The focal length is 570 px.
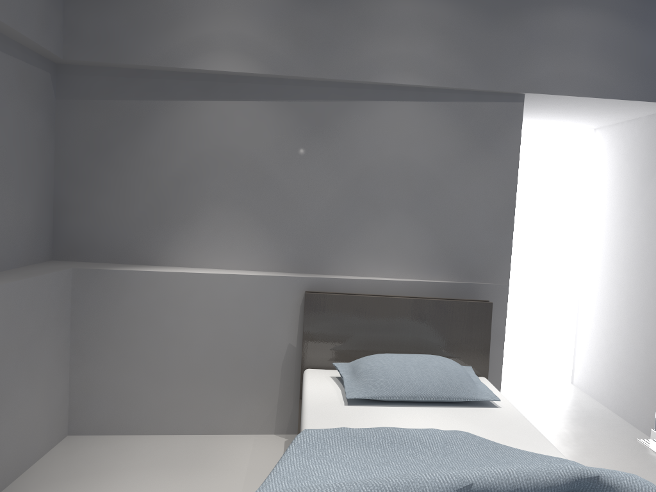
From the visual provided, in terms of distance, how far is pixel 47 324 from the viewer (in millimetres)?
2748

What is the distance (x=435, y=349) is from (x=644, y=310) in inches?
59.4

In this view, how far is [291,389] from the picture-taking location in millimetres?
3189

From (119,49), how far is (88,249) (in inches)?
44.2

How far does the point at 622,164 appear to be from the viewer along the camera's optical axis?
3950mm

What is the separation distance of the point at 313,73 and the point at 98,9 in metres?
1.19

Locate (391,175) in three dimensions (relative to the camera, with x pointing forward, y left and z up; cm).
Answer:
(326, -37, 41)

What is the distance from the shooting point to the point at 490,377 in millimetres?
3360

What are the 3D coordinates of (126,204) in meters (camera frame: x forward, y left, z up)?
(3.22, 1.14, 0.24)

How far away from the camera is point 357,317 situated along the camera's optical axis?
3087 millimetres

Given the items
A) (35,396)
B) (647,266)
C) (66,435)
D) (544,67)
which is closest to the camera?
(35,396)

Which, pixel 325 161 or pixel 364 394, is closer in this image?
pixel 364 394

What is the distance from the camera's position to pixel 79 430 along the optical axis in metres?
3.04

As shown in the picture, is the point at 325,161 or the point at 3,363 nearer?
the point at 3,363

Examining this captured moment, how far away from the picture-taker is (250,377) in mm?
3151

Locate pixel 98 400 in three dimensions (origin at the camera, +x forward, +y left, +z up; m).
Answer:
(3.04, 1.23, -0.82)

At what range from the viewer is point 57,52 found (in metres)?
2.98

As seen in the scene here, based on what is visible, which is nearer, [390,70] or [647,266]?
[390,70]

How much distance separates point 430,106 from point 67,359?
2.41 metres

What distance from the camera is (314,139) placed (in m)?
3.23

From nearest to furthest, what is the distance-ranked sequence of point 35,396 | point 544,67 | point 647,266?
point 35,396 → point 544,67 → point 647,266

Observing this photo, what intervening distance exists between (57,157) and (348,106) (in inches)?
65.3

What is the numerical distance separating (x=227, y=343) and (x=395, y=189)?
1.28m
